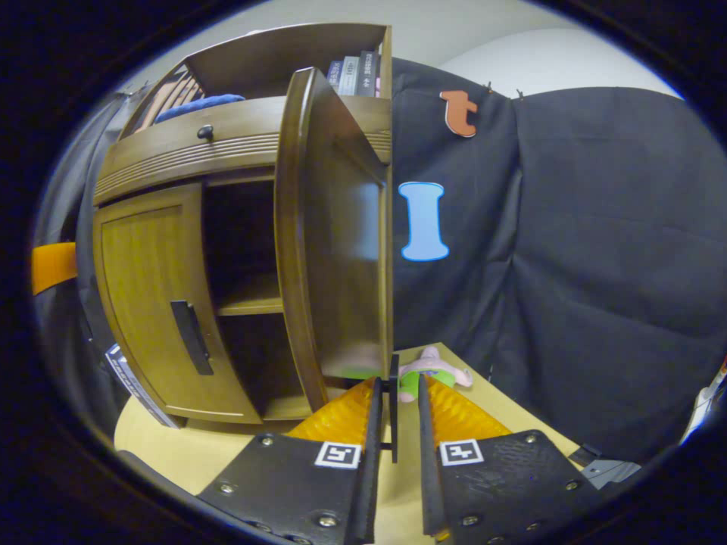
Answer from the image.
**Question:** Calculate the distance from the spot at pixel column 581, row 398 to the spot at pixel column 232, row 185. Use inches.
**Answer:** 54.2 in

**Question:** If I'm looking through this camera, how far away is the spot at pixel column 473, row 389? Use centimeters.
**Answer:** 59.4 cm

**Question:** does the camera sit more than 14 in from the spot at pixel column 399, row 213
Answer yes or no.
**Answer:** Yes

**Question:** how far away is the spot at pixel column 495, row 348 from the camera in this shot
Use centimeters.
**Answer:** 107.2 cm

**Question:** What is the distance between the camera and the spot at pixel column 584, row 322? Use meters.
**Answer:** 0.644 m

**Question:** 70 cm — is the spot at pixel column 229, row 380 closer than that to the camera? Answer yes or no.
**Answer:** Yes

